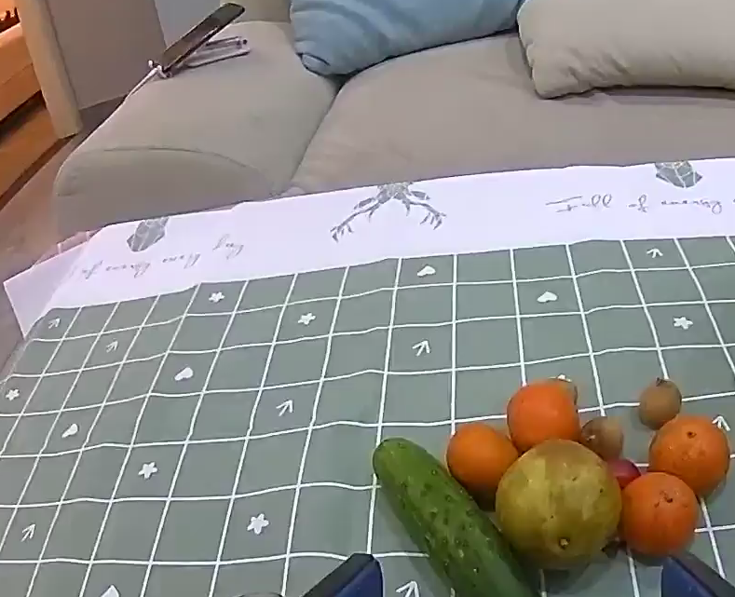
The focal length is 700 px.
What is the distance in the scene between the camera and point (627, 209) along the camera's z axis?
0.605 meters

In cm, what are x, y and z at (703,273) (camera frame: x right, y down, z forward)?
(26.1, -2.5, 50.1)

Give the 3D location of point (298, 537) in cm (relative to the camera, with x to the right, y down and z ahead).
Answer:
(-4.3, 13.5, 38.2)

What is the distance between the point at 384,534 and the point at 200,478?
14.0cm

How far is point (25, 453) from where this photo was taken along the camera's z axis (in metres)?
0.509

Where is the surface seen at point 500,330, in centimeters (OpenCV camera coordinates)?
(9.6, 2.3, 49.8)

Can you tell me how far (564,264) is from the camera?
551 millimetres

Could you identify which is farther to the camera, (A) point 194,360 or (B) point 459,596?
(A) point 194,360

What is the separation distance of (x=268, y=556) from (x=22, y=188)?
251.0 centimetres

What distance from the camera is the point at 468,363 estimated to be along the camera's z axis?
47.5cm

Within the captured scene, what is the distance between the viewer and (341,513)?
39.1cm

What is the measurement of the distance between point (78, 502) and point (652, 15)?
33.19 inches

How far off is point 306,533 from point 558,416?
159 millimetres

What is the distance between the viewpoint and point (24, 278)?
0.776 meters

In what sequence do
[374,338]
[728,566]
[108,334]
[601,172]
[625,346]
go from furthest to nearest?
1. [601,172]
2. [108,334]
3. [374,338]
4. [625,346]
5. [728,566]

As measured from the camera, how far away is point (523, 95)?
84.6cm

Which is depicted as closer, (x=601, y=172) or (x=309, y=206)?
(x=601, y=172)

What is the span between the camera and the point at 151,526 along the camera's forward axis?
0.417m

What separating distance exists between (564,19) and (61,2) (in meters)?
2.460

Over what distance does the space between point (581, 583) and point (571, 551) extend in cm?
3.8

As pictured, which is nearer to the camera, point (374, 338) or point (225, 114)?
point (374, 338)

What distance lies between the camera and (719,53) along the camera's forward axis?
2.438ft

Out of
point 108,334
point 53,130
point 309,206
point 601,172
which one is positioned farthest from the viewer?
point 53,130
